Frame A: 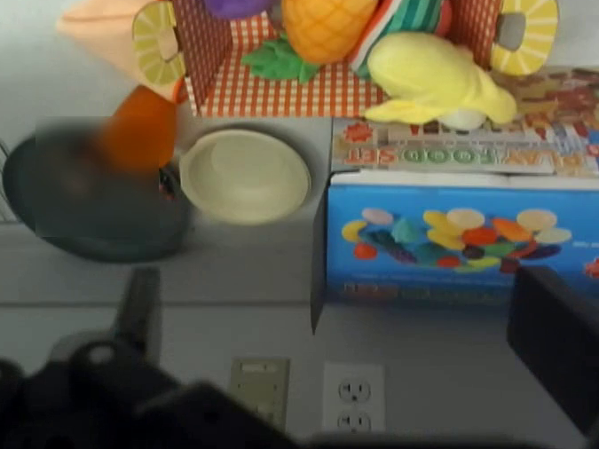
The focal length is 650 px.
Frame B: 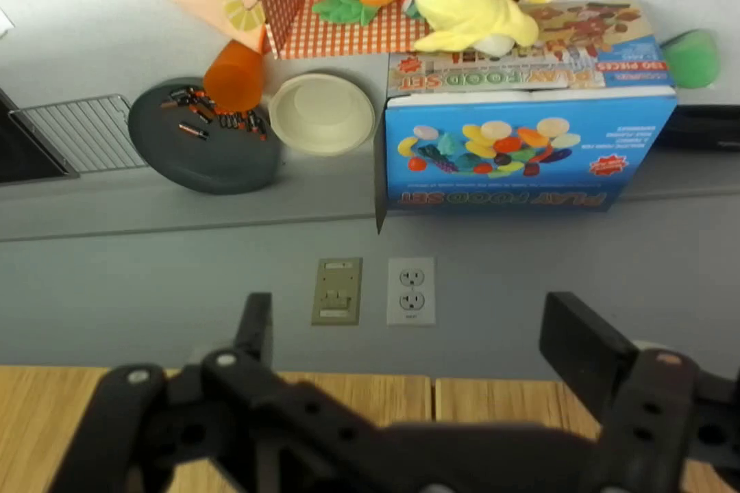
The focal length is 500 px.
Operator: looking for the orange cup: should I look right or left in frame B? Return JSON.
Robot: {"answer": "left"}
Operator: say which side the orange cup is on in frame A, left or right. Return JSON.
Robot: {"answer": "left"}
